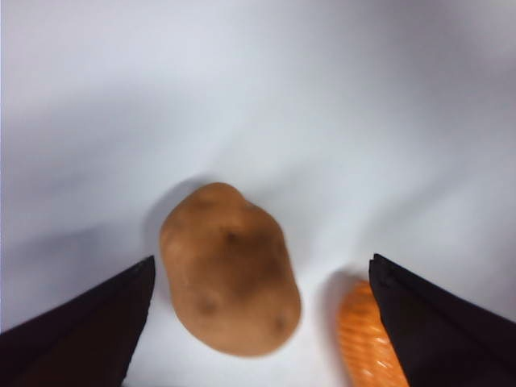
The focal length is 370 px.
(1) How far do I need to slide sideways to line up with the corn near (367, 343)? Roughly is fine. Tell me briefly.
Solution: About 5 cm to the right.
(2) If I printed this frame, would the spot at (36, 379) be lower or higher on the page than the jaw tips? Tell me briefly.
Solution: The spot at (36, 379) is lower in the frame.
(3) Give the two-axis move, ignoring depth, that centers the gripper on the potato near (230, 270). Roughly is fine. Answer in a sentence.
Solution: Correction is 1 cm to the left and 2 cm down.
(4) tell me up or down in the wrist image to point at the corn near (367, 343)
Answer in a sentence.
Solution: Camera frame says down.
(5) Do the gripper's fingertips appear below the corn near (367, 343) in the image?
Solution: No.
